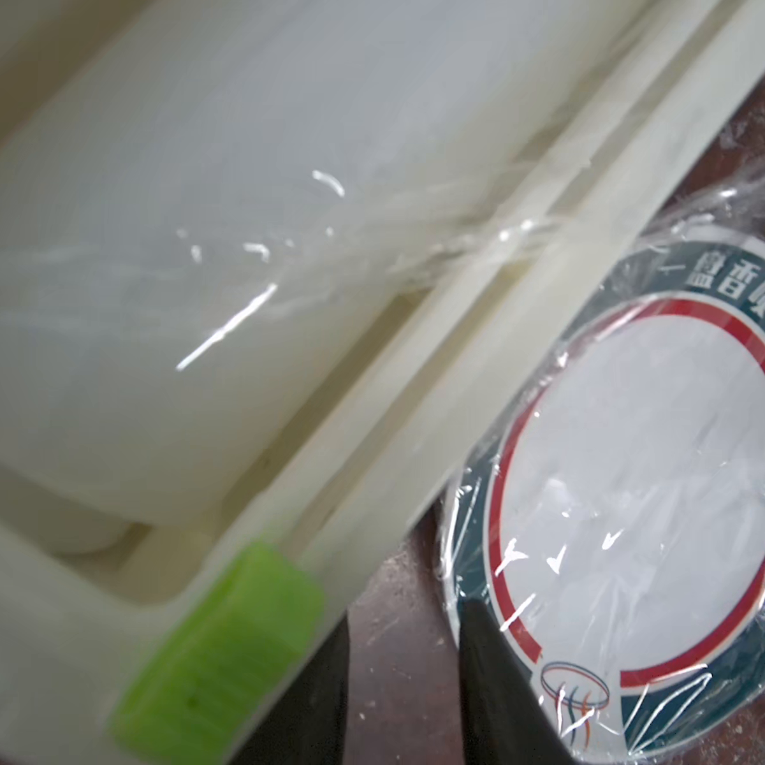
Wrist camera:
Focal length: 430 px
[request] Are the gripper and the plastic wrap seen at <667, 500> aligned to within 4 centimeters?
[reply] no
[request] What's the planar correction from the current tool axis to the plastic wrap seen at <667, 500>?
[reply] It's 10.1 centimeters right and 2.4 centimeters down.
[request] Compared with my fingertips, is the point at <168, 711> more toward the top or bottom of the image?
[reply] The point at <168, 711> is nearer the bottom of the image than the fingertips.
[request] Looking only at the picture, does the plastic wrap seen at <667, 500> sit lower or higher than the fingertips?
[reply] The plastic wrap seen at <667, 500> is higher in the picture.
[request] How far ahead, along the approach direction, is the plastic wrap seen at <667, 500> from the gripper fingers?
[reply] Estimated 6.4 centimeters.
